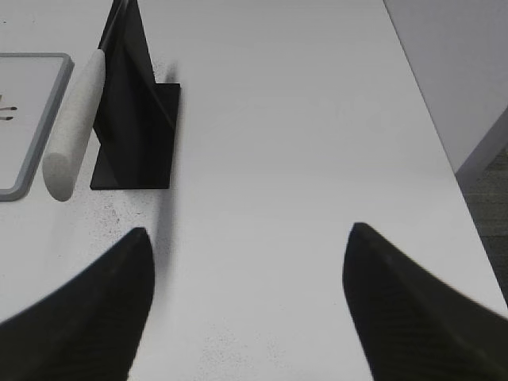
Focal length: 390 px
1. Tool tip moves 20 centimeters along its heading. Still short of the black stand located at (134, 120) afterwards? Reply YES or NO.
YES
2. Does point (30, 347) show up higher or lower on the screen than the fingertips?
Lower
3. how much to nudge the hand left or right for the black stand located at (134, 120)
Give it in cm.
Left by 11.0 centimeters
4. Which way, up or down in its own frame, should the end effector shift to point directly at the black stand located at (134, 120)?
Down
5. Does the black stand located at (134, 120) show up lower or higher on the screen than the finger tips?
Higher
